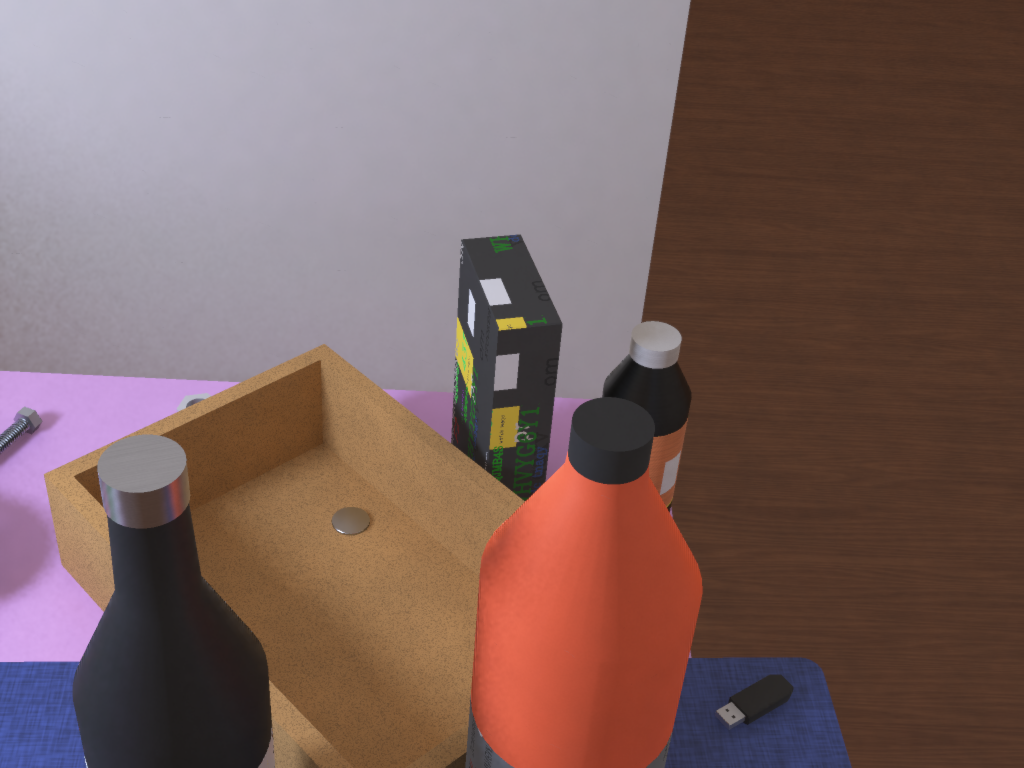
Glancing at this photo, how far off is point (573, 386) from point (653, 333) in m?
0.403

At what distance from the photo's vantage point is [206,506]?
88.7 cm

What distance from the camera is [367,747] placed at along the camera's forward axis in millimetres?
752

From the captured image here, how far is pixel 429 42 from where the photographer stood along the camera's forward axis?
102.7 centimetres

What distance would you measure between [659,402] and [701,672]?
16.1 cm

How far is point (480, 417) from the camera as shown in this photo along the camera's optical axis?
84.5 centimetres

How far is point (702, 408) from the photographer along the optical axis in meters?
2.191

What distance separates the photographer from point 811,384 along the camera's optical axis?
225.7 cm

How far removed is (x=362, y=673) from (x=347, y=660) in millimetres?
13

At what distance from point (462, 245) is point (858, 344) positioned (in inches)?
64.18

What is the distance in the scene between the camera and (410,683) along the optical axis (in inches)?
31.02

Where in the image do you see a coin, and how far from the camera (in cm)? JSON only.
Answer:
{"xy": [350, 521], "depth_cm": 88.2}

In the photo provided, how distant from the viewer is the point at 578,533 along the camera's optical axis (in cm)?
50.6

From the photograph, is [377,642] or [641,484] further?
[377,642]

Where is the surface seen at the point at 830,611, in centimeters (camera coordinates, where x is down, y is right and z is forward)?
(30.6, 42.9, 187.2)

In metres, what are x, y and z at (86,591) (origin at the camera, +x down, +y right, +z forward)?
(0.124, -0.253, 0.827)

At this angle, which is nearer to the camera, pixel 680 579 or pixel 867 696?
pixel 680 579

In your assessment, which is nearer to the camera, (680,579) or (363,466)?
(680,579)
